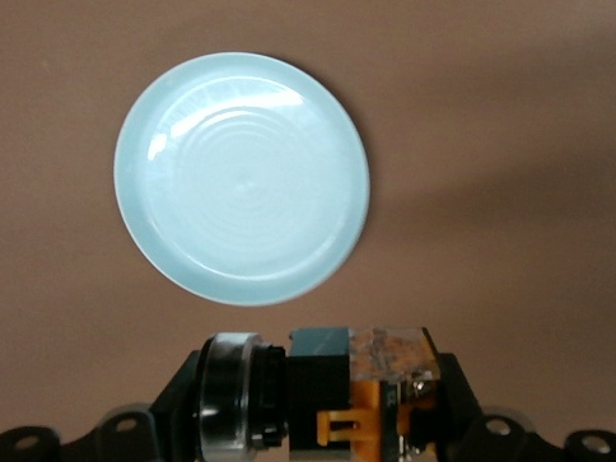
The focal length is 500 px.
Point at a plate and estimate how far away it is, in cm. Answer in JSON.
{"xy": [243, 177], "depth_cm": 36.7}
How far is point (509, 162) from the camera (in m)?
0.362
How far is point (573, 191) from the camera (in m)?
0.364
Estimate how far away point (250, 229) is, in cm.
37.7
